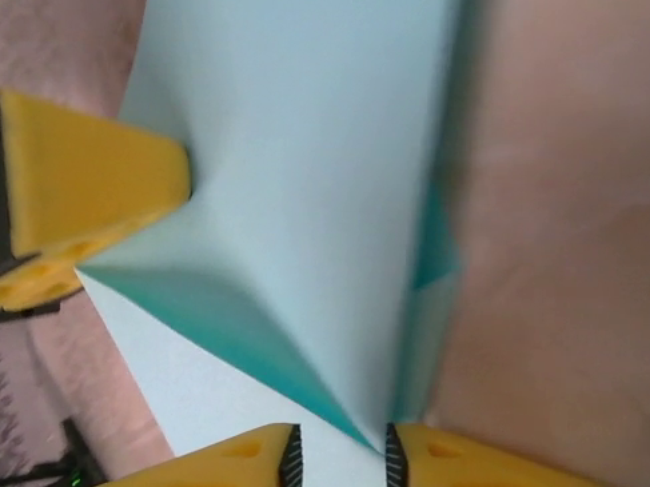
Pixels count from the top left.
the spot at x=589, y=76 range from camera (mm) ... 60
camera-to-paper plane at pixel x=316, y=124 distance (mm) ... 100
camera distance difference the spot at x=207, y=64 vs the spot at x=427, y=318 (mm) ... 36
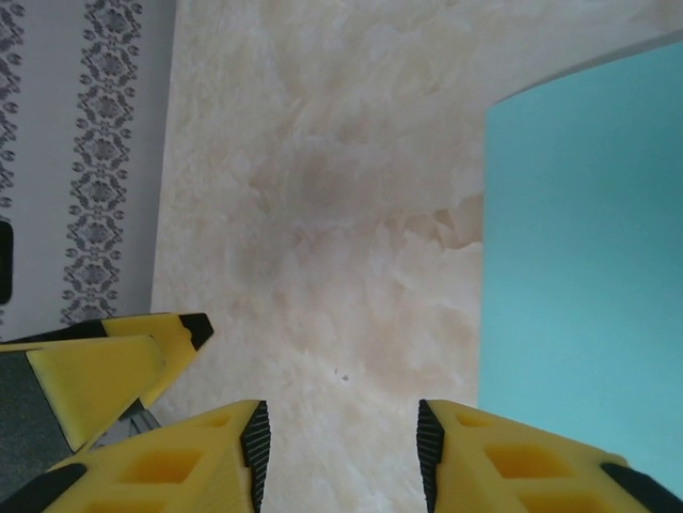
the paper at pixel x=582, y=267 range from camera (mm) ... 164
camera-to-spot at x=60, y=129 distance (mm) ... 556
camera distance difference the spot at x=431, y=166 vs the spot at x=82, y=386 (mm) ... 86
